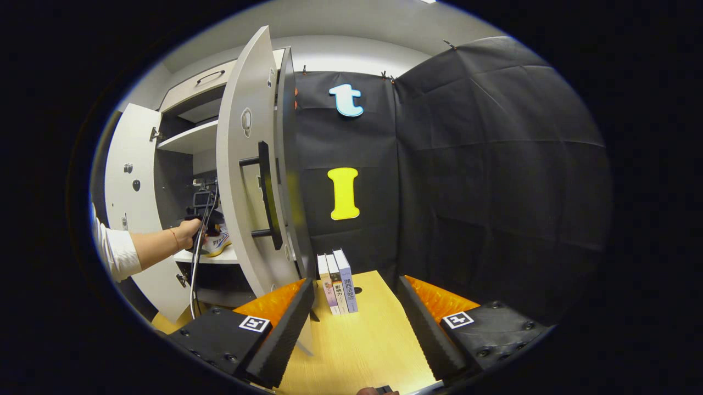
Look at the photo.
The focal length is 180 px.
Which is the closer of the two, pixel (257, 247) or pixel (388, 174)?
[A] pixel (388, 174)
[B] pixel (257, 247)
B
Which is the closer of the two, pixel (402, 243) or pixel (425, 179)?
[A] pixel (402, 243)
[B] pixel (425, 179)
B
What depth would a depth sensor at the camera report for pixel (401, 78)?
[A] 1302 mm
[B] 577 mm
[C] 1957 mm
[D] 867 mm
D
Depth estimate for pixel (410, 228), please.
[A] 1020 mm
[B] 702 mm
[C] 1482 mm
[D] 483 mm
A
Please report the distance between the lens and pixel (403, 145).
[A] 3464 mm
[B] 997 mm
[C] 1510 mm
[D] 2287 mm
B
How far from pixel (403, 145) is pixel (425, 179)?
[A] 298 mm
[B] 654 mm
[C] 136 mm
A
